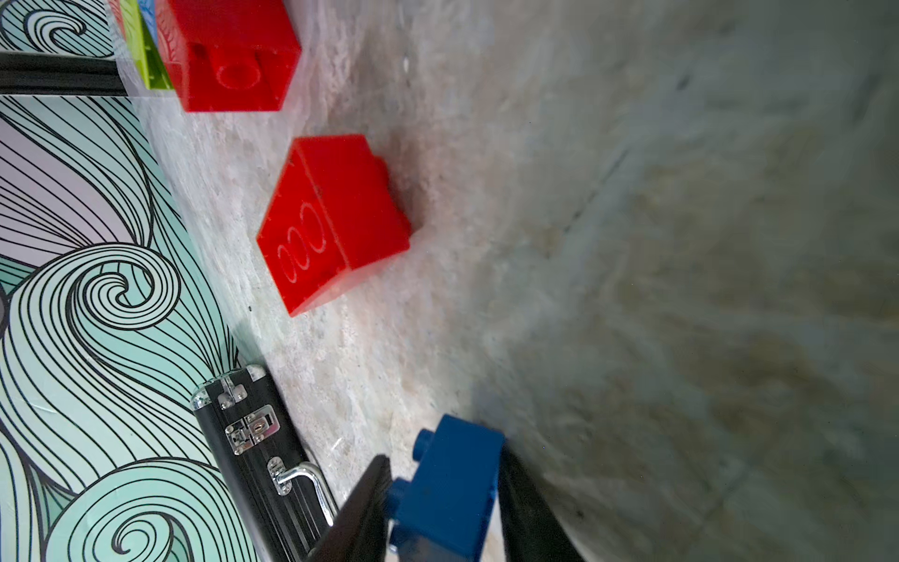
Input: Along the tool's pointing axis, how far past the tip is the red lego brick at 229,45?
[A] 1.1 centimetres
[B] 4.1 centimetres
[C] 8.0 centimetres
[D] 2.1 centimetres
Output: B
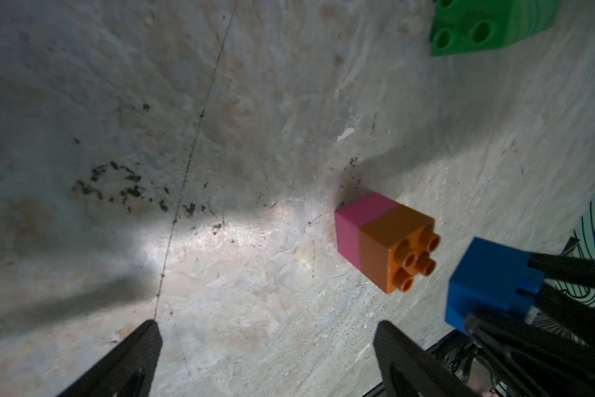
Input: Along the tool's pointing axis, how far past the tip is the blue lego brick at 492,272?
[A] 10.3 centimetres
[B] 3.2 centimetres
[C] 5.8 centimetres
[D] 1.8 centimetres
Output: D
